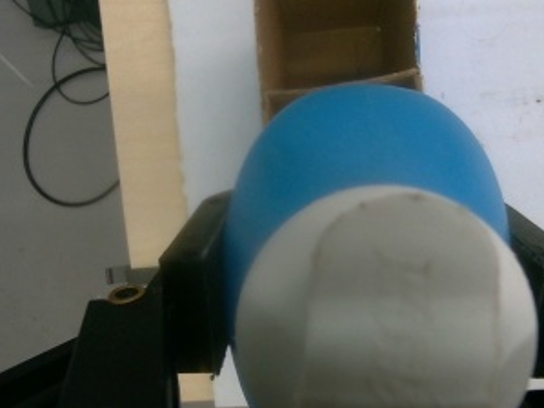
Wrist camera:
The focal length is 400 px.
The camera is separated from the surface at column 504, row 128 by 37 cm.
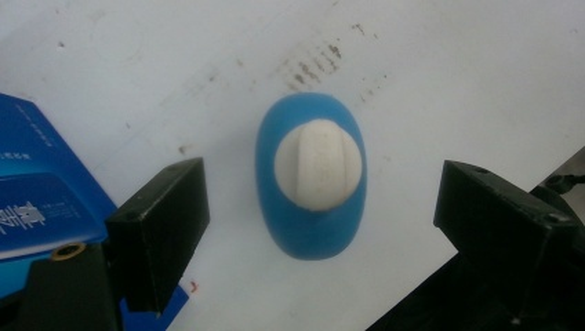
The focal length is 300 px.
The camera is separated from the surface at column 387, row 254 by 30 cm.
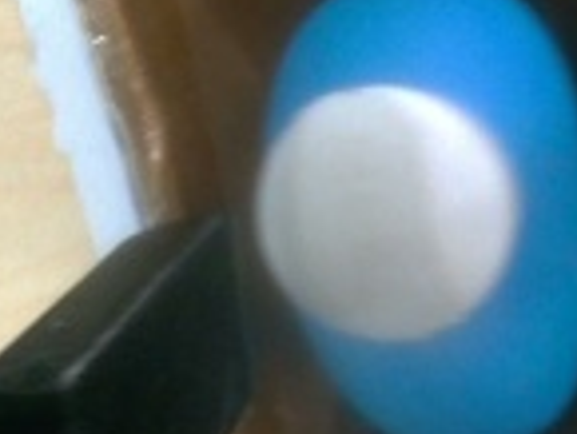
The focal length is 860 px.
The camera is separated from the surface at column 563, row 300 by 12 cm.
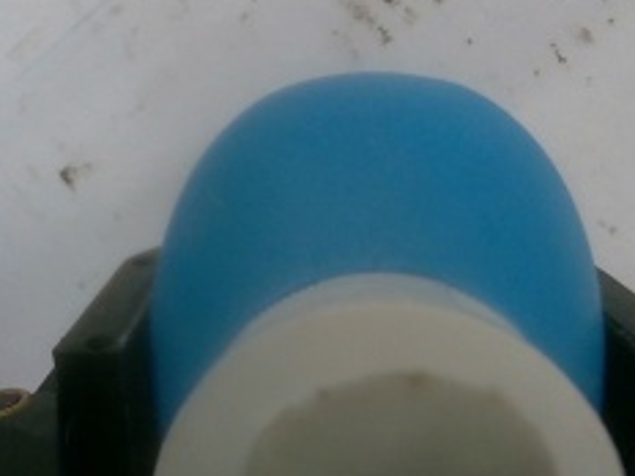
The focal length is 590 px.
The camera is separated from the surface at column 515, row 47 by 21 cm.
